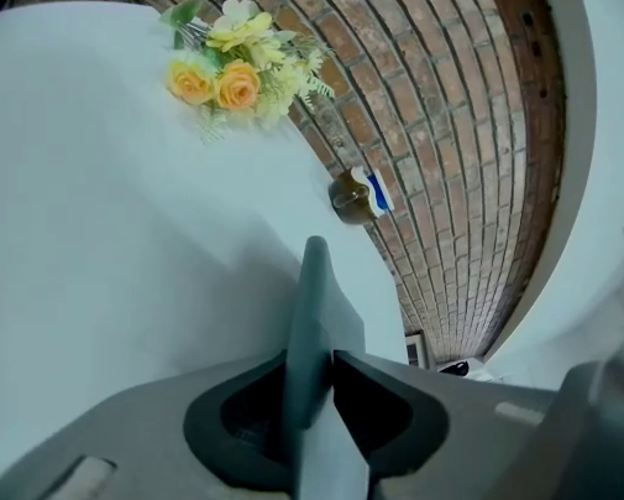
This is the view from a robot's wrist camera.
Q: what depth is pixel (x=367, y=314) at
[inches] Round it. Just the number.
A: 11
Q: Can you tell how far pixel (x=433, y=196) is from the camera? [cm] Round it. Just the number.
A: 48
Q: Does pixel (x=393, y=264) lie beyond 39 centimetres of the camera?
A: Yes
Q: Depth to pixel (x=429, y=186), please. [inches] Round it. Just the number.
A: 18
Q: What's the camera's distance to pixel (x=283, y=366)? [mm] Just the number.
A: 82
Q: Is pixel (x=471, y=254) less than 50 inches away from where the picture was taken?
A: Yes
